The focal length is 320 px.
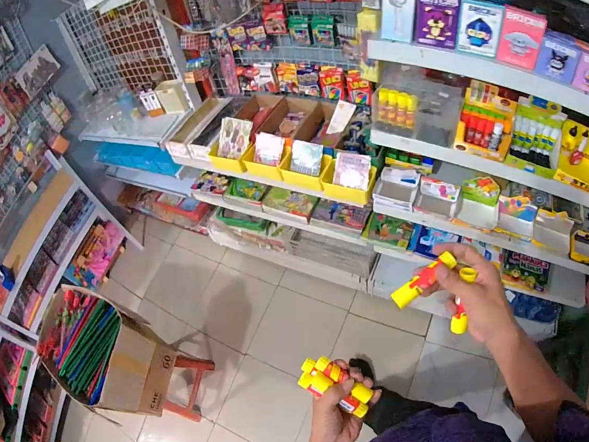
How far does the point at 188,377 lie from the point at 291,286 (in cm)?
74.7

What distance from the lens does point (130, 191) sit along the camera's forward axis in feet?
6.783

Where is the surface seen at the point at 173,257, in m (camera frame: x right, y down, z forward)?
(-0.776, 0.217, 1.940)

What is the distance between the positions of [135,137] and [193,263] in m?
0.812

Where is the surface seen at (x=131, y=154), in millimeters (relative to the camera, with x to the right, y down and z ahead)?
(-925, -368, 1614)

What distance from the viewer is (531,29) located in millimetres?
385

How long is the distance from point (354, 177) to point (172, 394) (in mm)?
1349

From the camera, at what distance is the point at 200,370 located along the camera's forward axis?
141.6cm

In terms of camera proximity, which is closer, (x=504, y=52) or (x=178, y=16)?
(x=504, y=52)

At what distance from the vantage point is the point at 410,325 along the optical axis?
1.446 meters

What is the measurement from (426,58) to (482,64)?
0.368ft

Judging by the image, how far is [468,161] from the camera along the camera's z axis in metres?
0.695

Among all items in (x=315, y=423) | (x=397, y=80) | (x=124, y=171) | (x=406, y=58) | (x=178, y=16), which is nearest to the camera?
(x=315, y=423)

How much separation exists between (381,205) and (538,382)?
79.9 centimetres

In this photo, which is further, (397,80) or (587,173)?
(397,80)

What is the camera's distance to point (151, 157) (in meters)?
1.505

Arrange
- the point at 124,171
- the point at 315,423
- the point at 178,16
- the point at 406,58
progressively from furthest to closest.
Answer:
1. the point at 124,171
2. the point at 178,16
3. the point at 406,58
4. the point at 315,423

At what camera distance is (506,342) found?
1.006 feet

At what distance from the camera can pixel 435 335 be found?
1.388 metres

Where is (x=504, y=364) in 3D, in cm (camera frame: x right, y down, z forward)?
(25.9, 18.5, 31.7)

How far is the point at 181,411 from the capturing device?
130.9 cm

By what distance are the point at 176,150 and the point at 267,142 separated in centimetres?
44.8

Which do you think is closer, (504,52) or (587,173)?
(504,52)
